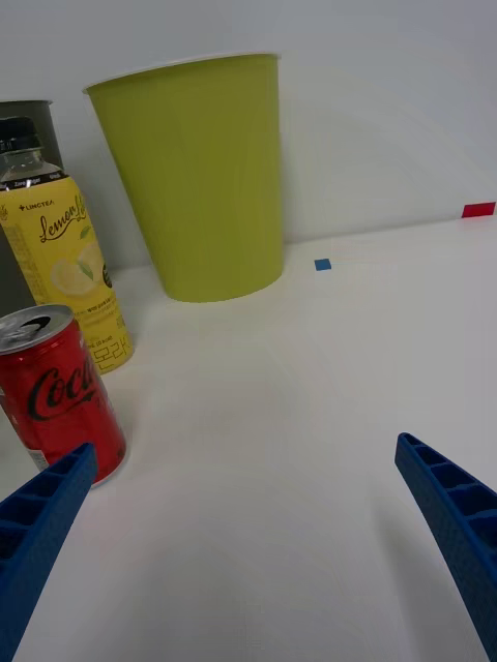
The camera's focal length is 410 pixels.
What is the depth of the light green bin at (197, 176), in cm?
38.9
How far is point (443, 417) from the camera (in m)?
0.253
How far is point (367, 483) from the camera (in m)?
0.220
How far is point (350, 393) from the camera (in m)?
0.287
